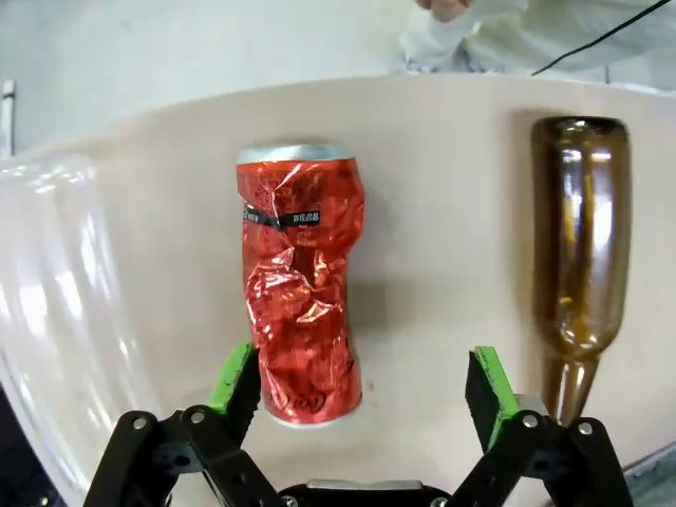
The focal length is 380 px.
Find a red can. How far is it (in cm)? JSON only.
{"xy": [301, 190], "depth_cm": 14.7}
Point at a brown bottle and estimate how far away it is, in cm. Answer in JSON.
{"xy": [581, 153], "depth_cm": 14.6}
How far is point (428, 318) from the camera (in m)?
0.21
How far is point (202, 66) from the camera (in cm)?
88.7
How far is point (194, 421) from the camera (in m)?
0.10
